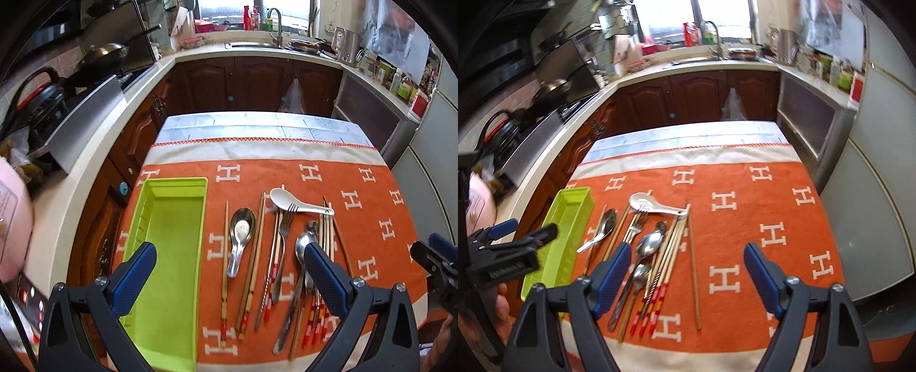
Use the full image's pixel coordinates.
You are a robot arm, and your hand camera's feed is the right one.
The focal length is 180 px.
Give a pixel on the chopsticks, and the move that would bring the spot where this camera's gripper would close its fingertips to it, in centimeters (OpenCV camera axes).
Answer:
[675, 252], offset (-2.0, 5.3, 14.8)

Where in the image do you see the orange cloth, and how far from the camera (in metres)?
(744,229), 0.287 metres

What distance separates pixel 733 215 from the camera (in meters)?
0.307

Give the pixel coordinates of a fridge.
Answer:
(881,171)

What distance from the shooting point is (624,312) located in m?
0.222

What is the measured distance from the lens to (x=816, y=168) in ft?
2.171

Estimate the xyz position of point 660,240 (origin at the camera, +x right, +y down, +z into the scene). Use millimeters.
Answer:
(-46, 74, 291)

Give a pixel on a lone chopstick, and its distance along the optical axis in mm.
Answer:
(693, 266), 258 mm

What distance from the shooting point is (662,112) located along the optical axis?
109.1 cm

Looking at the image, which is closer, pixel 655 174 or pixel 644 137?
pixel 655 174

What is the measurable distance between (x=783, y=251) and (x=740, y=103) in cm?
104.8

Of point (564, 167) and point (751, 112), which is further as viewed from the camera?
point (751, 112)

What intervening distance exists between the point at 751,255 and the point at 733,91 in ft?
3.727

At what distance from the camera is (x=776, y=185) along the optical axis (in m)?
0.334

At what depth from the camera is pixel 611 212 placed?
1.112 ft

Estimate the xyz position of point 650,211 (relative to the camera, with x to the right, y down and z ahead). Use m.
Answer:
(-0.070, 0.028, 0.324)

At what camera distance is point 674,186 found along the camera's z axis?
0.373 meters

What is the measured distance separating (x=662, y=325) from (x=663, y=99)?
1.166m

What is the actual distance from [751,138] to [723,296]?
407mm

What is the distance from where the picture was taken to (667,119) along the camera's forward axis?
113.7cm

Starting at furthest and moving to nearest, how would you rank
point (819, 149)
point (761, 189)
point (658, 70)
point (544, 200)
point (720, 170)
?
point (658, 70) > point (819, 149) > point (544, 200) > point (720, 170) > point (761, 189)
